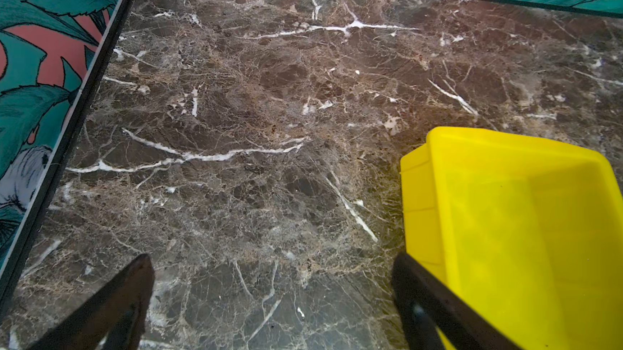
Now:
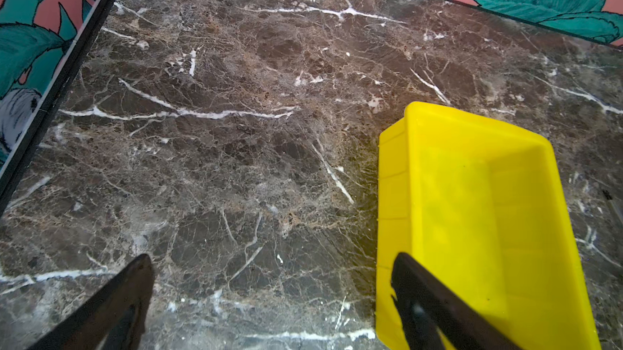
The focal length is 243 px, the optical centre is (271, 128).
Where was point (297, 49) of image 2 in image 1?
[302, 73]
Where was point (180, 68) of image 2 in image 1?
[183, 109]
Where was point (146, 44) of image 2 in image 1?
[147, 88]
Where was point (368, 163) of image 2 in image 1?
[390, 193]
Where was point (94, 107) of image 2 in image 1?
[100, 162]
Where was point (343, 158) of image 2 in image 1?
[362, 190]
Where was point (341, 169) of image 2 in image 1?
[360, 203]
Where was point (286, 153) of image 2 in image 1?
[299, 191]
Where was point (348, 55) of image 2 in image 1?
[357, 73]
